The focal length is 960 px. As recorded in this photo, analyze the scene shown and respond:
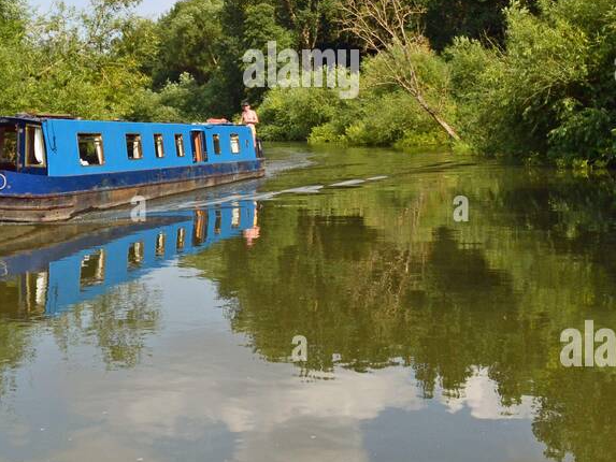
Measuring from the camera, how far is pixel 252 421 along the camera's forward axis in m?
6.82

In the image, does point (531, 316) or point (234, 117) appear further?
point (234, 117)

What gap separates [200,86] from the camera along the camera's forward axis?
239ft

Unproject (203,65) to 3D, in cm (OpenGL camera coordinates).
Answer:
(-843, 1340, -7609)

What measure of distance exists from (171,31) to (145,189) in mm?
56235

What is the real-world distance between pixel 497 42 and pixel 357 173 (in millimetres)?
22216

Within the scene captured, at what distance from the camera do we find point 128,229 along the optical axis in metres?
18.1

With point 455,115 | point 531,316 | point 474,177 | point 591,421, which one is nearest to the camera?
point 591,421

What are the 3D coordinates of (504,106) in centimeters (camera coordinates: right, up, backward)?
(631, 399, -3043)

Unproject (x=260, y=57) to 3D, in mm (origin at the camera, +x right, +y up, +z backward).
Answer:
(-3007, 11014, -59824)

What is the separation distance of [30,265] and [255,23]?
159 feet

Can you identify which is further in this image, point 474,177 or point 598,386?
point 474,177

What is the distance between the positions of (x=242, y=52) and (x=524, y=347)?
55.7 meters

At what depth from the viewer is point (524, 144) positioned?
105ft

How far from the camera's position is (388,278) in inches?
484

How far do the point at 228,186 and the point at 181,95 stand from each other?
33145mm

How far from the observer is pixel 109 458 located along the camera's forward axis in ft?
20.1

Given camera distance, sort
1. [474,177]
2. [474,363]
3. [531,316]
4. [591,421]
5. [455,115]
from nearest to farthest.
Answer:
[591,421]
[474,363]
[531,316]
[474,177]
[455,115]

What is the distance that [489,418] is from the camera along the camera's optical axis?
689 cm

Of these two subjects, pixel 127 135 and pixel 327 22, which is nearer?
pixel 127 135

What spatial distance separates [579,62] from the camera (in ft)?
89.4

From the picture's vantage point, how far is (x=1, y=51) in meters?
29.7

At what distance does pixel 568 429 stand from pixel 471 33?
46.3 meters
